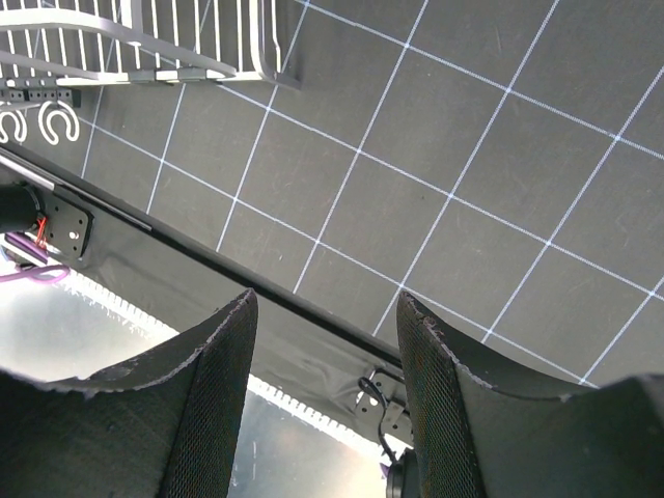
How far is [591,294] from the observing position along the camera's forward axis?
0.39 m

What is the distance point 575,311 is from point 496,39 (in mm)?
271

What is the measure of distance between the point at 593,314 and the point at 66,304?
0.66 meters

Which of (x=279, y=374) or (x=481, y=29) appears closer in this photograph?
(x=481, y=29)

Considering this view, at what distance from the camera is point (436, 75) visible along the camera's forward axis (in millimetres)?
385

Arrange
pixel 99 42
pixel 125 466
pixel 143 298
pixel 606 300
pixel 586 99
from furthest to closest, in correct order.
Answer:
pixel 143 298, pixel 99 42, pixel 606 300, pixel 586 99, pixel 125 466

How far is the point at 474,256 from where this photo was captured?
0.41 m

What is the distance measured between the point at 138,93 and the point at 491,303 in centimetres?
46.2

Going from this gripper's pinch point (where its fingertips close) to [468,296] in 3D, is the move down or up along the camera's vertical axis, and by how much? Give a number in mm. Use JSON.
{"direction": "down", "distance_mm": 32}

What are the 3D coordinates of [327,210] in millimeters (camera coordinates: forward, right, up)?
(444, -7, 42)

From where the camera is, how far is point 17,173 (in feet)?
1.77

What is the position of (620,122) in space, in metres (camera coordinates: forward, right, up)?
(0.355, 0.254, 0.111)

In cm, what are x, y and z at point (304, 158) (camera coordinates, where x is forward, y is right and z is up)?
(43.7, -3.1, 9.7)

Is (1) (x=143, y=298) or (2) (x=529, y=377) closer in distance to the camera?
(2) (x=529, y=377)

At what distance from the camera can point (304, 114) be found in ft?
1.40

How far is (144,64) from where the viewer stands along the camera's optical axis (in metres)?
0.46

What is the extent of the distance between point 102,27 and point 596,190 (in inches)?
15.83

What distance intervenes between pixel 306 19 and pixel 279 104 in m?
0.09

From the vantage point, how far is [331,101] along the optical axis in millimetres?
416

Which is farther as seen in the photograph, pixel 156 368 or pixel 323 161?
pixel 323 161

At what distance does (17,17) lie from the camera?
0.21 m

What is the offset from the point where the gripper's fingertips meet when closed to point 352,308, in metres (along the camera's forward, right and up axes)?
(0.314, 0.024, -0.050)

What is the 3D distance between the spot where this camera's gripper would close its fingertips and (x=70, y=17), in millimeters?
194

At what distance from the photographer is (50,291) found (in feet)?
1.89

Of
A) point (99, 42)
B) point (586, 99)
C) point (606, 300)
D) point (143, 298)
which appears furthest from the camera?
point (143, 298)

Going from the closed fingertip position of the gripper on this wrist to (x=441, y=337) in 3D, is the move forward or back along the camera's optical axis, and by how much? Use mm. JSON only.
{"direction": "back", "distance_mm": 51}

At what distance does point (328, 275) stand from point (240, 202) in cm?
13.2
